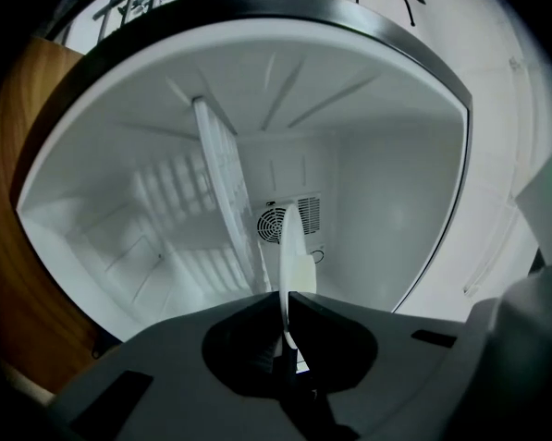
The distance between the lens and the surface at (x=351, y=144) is 18.8 centimeters.
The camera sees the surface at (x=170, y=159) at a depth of 19.0 centimeters.
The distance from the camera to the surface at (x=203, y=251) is 27.1 centimeters.
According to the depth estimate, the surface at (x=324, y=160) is 23.0 centimeters from the camera.
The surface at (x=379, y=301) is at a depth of 18.5 centimeters.
